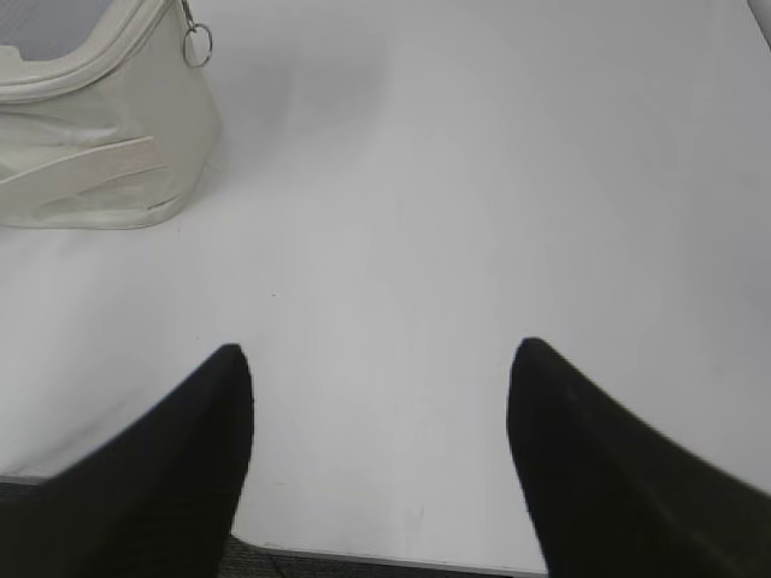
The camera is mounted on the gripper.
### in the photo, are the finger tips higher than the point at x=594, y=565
Yes.

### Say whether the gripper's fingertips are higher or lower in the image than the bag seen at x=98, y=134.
Lower.

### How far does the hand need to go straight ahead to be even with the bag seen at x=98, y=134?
254 millimeters.

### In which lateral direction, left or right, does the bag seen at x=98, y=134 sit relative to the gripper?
Left.

